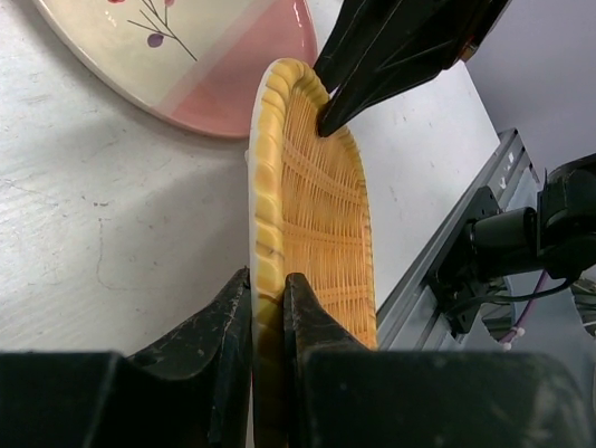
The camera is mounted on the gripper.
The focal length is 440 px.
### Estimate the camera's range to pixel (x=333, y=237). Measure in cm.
25.1 cm

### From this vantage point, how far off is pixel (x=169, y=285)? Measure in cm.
21.6 cm

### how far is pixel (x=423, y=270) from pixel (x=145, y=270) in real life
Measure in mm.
260 mm

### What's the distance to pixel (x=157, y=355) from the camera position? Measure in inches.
3.0 in

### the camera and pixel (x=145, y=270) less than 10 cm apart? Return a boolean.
false

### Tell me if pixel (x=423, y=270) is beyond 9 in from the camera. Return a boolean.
true

